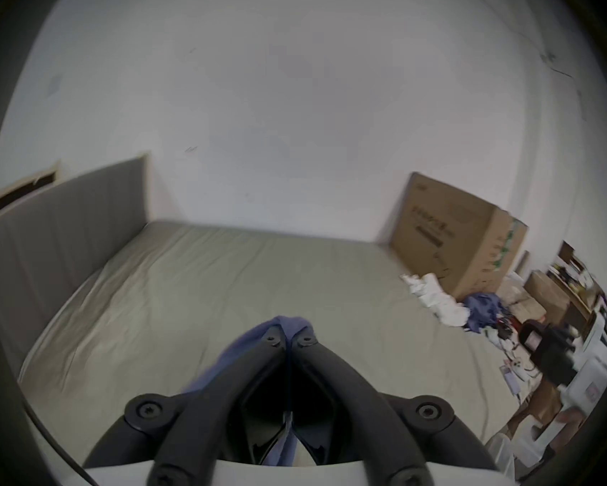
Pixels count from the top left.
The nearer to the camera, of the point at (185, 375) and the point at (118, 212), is the point at (185, 375).
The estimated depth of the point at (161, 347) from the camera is 14.9 inches.
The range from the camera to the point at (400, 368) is 18.6 inches.
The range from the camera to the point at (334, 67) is 30.0 inches.
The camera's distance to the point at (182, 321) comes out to 18.5 inches.
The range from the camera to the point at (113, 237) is 24.1 inches.
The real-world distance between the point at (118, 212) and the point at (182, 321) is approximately 23.9 inches.
